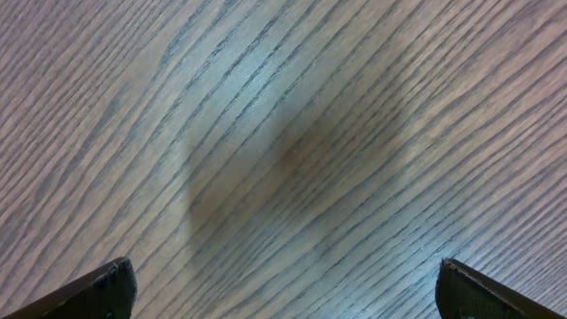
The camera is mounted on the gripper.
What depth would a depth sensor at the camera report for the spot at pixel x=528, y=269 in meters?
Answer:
Estimated at 0.174 m.
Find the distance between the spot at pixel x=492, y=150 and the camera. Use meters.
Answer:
Maybe 0.165 m.
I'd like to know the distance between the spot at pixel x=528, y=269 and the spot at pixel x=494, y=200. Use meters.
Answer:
Just about 0.046 m.
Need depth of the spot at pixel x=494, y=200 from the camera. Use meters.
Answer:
Looks like 0.169 m.
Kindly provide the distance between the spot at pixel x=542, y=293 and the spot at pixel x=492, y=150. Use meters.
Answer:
Estimated: 0.089 m.
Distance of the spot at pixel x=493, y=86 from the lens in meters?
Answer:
Somewhere near 0.160 m.
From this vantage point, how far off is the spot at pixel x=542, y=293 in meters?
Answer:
Maybe 0.175 m.
